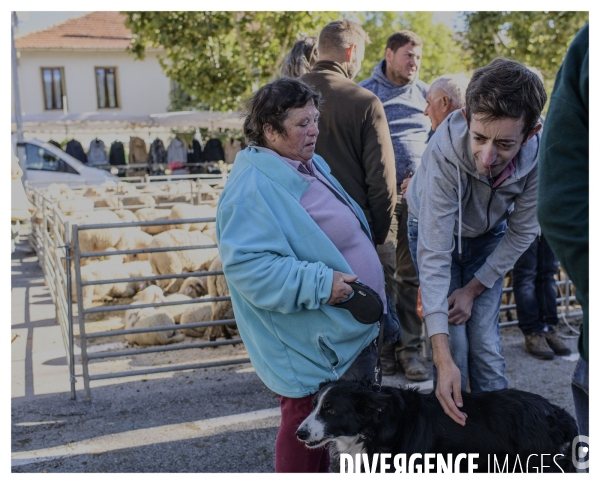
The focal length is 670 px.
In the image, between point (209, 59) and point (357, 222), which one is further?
point (209, 59)

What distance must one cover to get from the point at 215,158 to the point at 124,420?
73.0 feet

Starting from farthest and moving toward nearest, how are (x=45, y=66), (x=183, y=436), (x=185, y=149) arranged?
(x=45, y=66) → (x=185, y=149) → (x=183, y=436)

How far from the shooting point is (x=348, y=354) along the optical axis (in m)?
2.76

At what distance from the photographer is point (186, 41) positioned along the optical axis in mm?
17891

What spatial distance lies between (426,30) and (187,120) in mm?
20326

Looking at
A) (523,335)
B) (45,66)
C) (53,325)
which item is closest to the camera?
(523,335)

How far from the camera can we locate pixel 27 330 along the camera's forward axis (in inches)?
277

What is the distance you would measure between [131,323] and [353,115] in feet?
11.7

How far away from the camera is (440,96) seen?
4199 mm

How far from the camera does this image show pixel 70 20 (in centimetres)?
3375

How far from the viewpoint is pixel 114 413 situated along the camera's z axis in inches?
180

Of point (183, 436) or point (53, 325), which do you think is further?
point (53, 325)

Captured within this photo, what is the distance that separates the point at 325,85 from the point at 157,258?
195 inches

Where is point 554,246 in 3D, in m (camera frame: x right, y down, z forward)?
(0.59, 0.01, 1.54)

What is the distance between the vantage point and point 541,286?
5.70 metres

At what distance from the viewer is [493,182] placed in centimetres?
275

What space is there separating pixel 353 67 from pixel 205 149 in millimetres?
22472

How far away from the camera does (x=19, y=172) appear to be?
19.9ft

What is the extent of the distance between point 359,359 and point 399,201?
7.56ft

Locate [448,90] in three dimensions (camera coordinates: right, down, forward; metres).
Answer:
(0.93, -0.95, 4.17)

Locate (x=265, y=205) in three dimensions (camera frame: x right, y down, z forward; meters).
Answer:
(-0.13, -0.14, 2.56)
